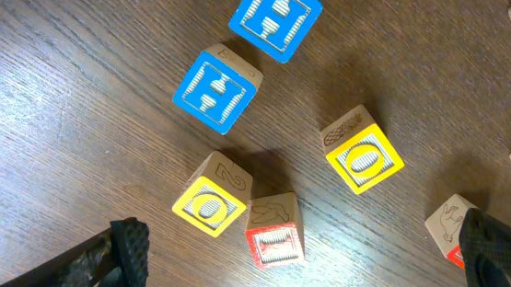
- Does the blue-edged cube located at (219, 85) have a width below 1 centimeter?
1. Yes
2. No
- 2. No
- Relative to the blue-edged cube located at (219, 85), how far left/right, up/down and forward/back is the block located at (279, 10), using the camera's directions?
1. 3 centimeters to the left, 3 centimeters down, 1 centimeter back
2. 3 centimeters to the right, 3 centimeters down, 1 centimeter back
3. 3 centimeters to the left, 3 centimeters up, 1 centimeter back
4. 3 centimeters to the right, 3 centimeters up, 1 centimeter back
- 4. 3 centimeters to the right, 3 centimeters up, 1 centimeter back
